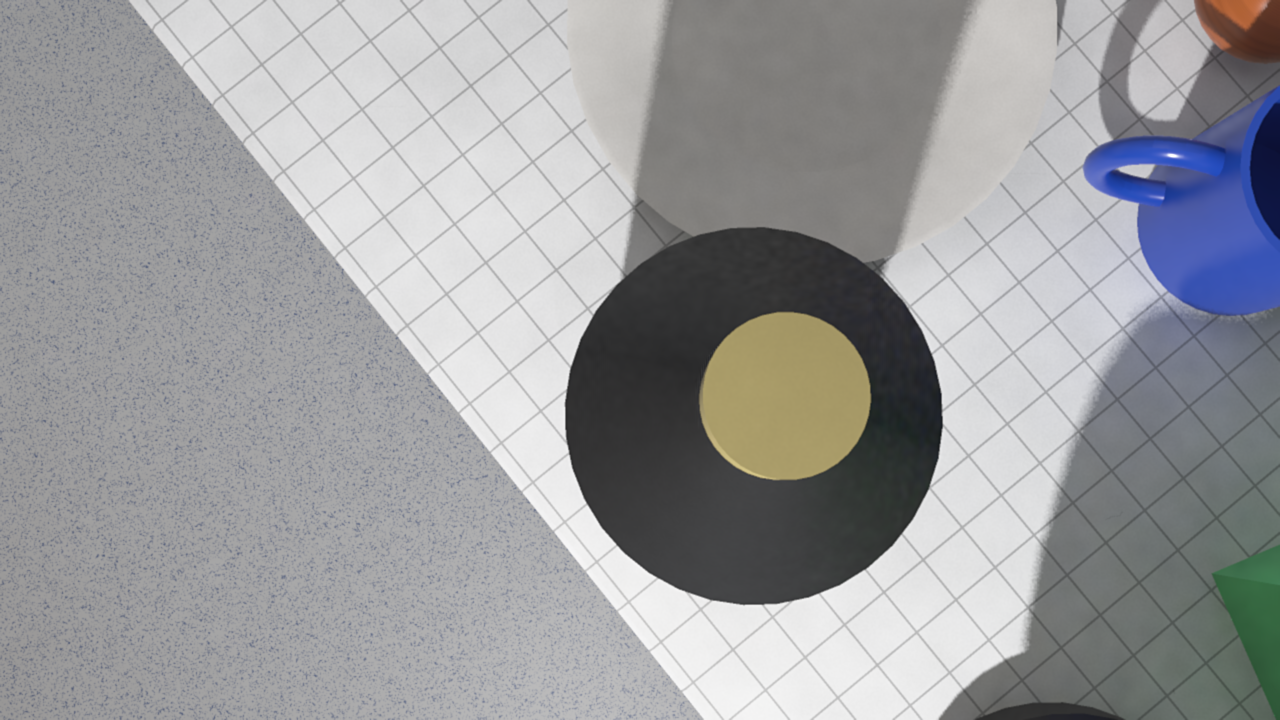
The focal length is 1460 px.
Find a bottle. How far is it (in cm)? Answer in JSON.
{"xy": [753, 416], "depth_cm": 26.1}
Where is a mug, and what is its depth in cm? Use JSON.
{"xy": [1206, 207], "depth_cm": 50.8}
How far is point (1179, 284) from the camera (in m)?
0.561
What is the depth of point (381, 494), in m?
1.484
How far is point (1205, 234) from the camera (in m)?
0.515
